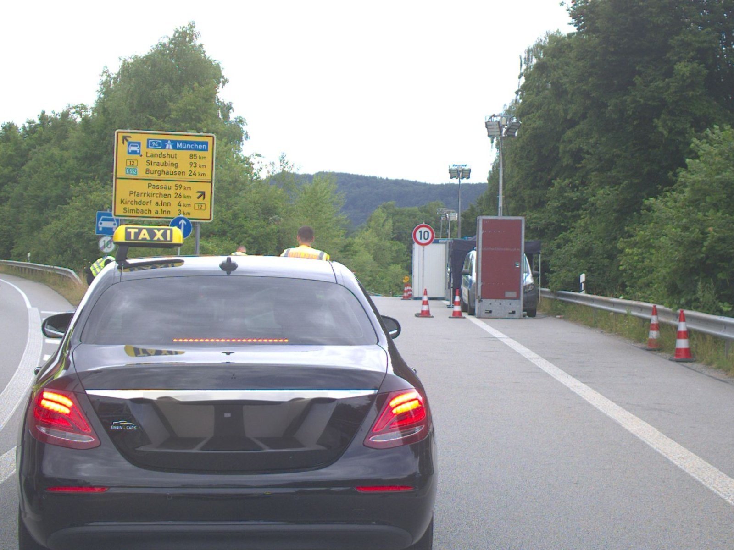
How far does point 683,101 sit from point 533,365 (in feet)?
67.3

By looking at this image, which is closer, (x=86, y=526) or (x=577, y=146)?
(x=86, y=526)

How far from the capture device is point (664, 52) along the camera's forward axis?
42.5 m

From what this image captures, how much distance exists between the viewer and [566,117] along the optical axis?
61.7 metres

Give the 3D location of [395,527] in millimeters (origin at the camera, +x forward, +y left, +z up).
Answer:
(6118, -112, -978)

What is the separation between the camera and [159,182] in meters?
51.9

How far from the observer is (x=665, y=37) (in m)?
41.6

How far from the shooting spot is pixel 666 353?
87.0ft

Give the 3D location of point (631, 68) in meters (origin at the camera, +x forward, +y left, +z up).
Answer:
(43.51, -7.30, 5.67)

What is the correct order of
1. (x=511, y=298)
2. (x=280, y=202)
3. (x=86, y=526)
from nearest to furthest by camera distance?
(x=86, y=526) → (x=511, y=298) → (x=280, y=202)

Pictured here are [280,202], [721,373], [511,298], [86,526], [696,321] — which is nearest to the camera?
[86,526]

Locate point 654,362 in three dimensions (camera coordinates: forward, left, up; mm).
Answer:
(23260, -4234, -1287)

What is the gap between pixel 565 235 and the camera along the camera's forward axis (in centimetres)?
5864

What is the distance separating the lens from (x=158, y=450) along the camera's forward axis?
5.85m

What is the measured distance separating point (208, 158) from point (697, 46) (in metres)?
17.9

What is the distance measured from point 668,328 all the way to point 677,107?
1780 cm

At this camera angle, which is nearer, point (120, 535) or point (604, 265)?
point (120, 535)

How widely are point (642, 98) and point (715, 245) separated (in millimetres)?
17163

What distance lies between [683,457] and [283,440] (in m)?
6.36

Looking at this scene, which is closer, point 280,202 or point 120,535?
point 120,535

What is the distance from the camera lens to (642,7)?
42.2 metres

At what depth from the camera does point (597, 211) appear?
53.8 m

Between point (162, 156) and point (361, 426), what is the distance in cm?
4641
